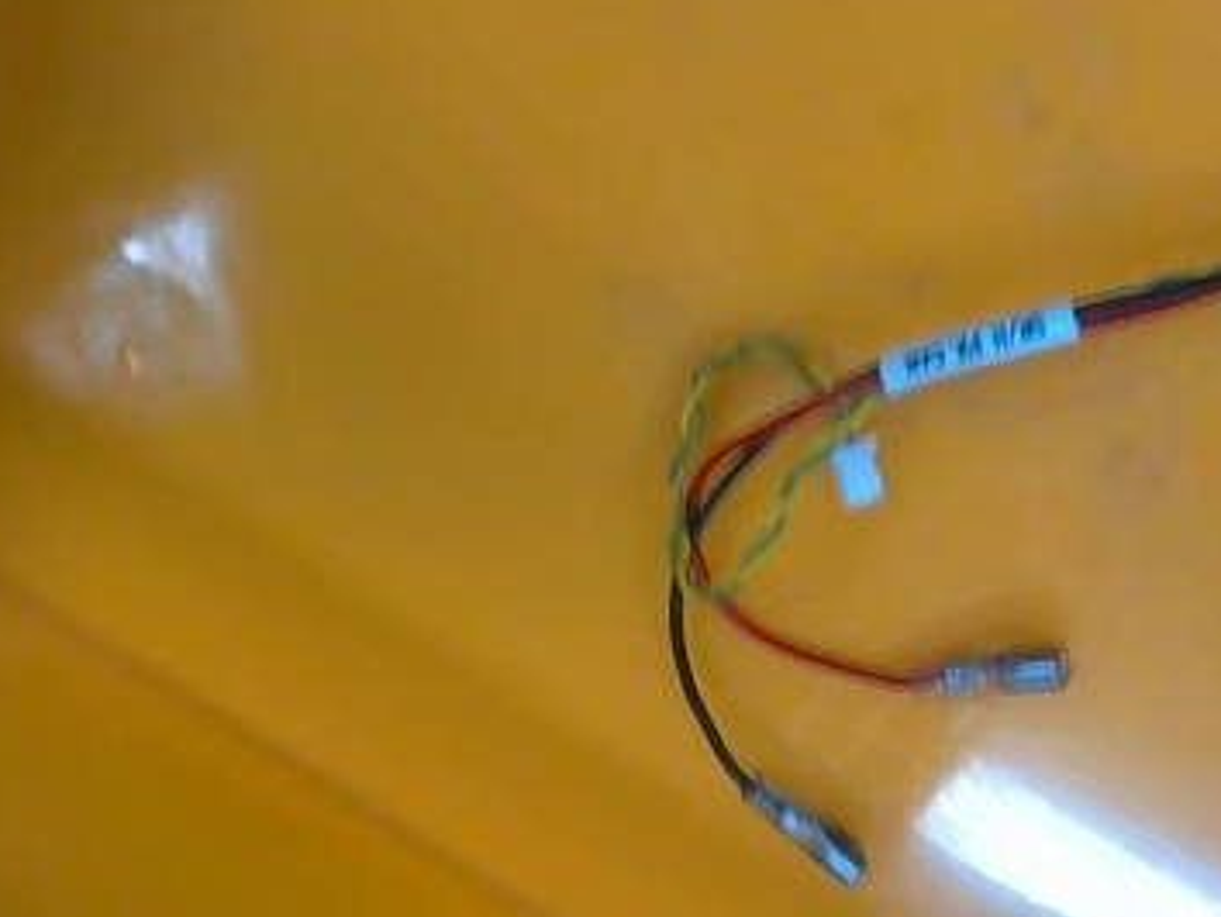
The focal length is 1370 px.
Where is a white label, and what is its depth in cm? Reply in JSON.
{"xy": [1057, 325], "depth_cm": 16.3}
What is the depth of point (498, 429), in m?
0.190
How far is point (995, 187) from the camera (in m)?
0.160
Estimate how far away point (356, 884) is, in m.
0.220
